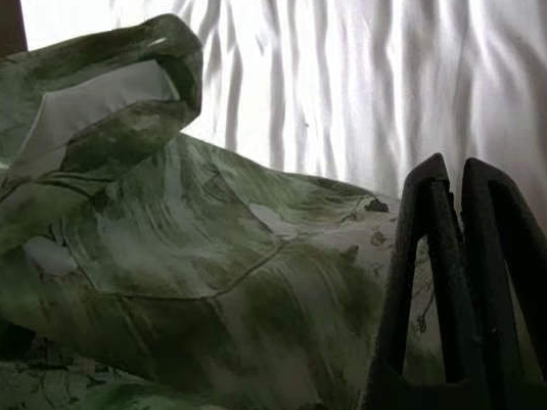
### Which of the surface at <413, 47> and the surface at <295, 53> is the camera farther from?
the surface at <295, 53>

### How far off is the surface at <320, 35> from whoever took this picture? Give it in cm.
50.9 centimeters

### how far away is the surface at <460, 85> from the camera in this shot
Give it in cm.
41.4 centimeters

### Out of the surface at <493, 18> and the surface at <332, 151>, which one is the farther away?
the surface at <332, 151>

